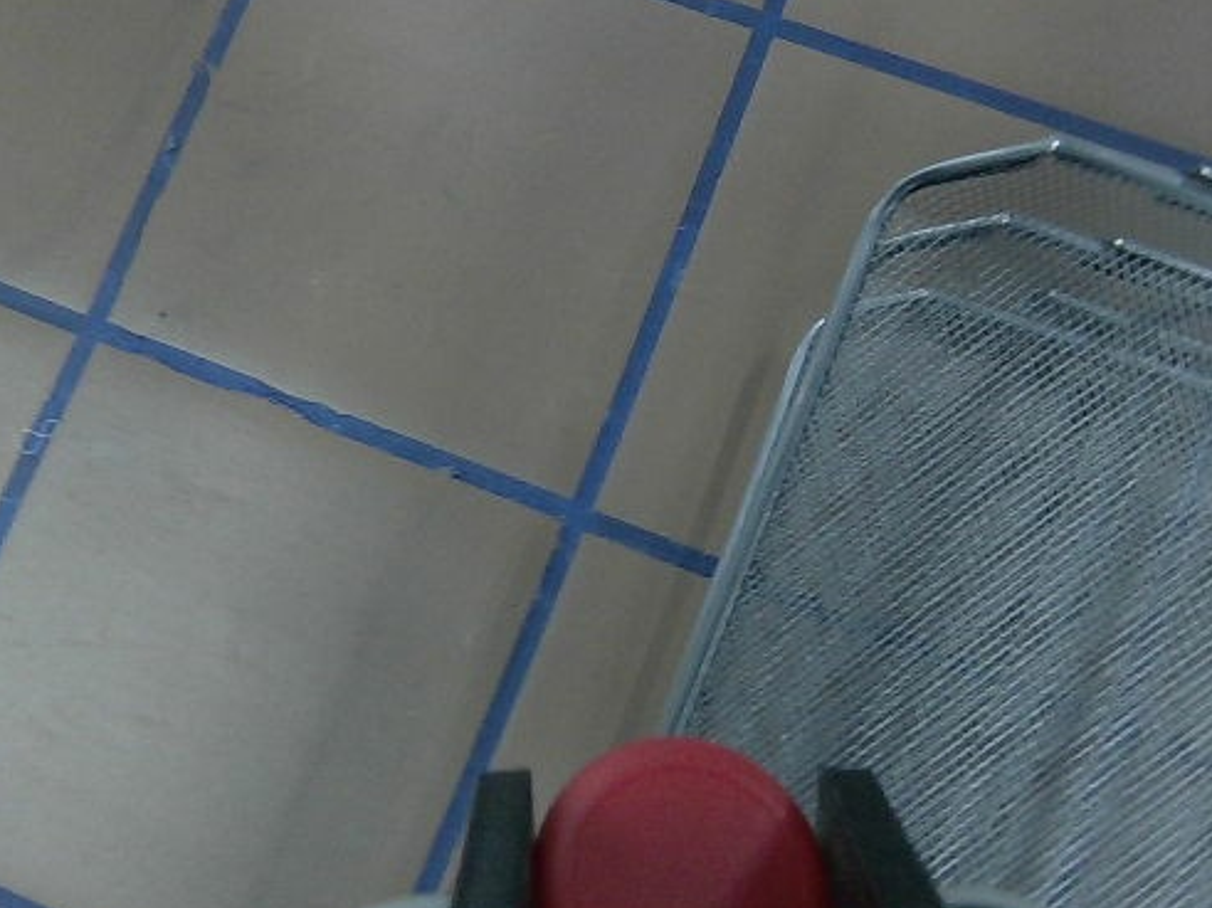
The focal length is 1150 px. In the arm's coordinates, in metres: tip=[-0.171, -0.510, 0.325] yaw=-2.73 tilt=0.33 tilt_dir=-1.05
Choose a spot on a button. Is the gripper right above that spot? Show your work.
Button: at (677, 891)
Going straight down, the gripper lands at: (674, 840)
Offset right in the image ≈ 0.000 m
Offset up in the image ≈ -0.003 m
Image right, in the arm's axes = (cos(yaw), sin(yaw)) = (cos(-2.73), sin(-2.73)) = (-0.916, -0.400)
Image up, in the arm's axes = (-sin(yaw), cos(yaw)) = (0.400, -0.916)
Move = offset right × image right + offset up × image up = 0.000 × (-0.916, -0.400) + (-0.003) × (0.400, -0.916) = (-0.001, 0.003) m
Target = tip + move = (-0.171, -0.510) + (-0.001, 0.003) = (-0.172, -0.507) m
Distance to move = √((-0.001)² + 0.003²) = 0.003 m
Lined up (within 0.02 m)? 0.003 < 0.02, so yes
